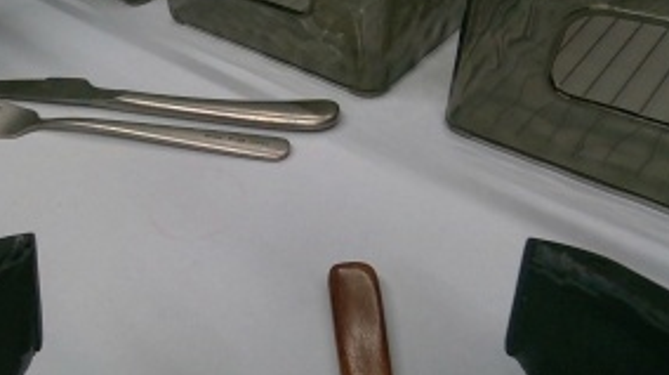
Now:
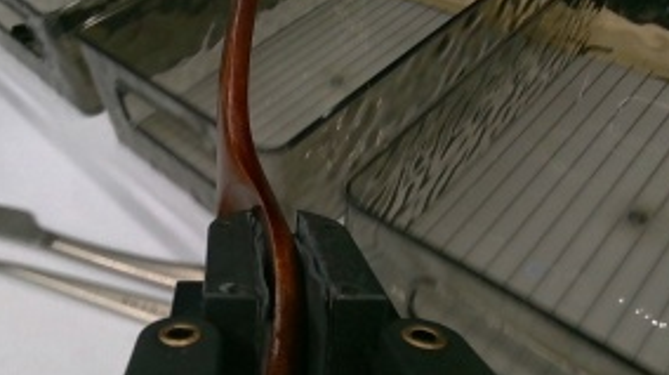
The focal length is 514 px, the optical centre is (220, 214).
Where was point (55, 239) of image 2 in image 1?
[117, 95]
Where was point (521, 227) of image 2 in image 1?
[623, 48]
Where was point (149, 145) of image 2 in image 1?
[215, 0]
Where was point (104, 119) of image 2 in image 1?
[156, 3]
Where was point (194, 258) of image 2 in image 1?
[274, 99]
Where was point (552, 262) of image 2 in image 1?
[665, 71]
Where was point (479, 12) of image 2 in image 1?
out of view
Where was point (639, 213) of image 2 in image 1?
out of view
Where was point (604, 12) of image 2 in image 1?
out of view
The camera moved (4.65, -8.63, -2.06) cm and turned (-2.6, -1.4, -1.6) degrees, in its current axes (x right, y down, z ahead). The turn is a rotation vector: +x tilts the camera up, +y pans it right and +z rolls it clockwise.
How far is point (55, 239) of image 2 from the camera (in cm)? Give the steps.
Match in image 1: (117, 95)
Lens distortion: small
Without the rotation = (117, 95) rotated by (2.6, 1.4, 1.6) degrees = (133, 68)
Disparity in y = 68 - 239 = -171 px
Pixels from centre = 68 - 214 = -146 px
Depth = (focal length × move down - pixels from centre × move ahead) / disparity = (514 × (-8.63) - (-146) × (-2.06)) / (-171) = (-4435.82 - 300.76) / (-171) = -4736.58 / (-171) = 27.7 cm
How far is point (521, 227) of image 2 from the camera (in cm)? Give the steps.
Match in image 1: (623, 48)
Lens distortion: small
Without the rotation = (623, 48) rotated by (2.6, 1.4, 1.6) degrees = (655, 30)
Disparity in y = 30 - 227 = -197 px
Pixels from centre = 30 - 214 = -184 px
Depth = (focal length × move down - pixels from centre × move ahead) / disparity = (514 × (-8.63) - (-184) × (-2.06)) / (-197) = (-4435.82 - 379.04) / (-197) = -4814.86 / (-197) = 24.4 cm
